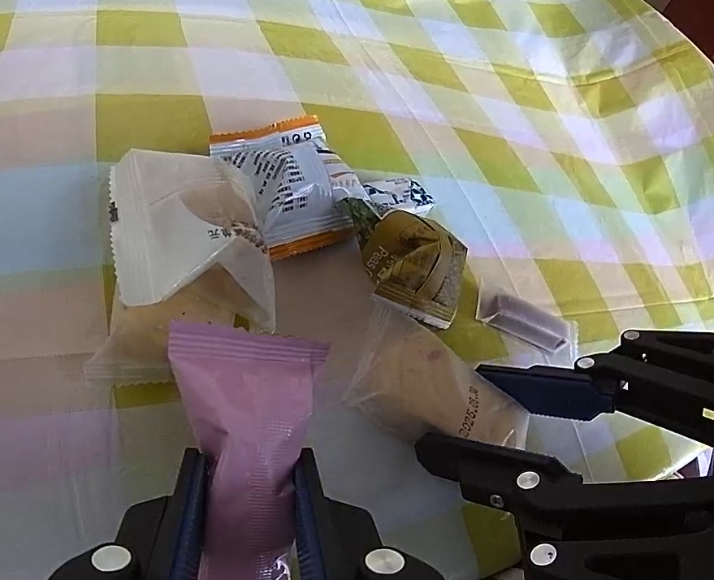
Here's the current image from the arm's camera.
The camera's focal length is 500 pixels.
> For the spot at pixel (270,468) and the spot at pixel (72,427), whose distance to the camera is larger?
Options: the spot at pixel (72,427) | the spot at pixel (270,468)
the spot at pixel (72,427)
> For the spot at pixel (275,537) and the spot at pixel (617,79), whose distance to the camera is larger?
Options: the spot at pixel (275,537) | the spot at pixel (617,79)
the spot at pixel (617,79)
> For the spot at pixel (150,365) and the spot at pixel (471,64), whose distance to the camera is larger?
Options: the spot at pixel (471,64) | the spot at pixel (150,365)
the spot at pixel (471,64)
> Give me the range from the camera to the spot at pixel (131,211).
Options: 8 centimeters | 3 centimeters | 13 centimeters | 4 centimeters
13 centimeters
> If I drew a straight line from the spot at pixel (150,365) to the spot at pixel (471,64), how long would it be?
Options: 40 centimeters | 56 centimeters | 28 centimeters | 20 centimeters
40 centimeters
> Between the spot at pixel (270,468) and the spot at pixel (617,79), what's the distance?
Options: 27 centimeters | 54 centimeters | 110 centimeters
54 centimeters
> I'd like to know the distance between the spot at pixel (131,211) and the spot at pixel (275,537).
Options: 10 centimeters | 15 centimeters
10 centimeters
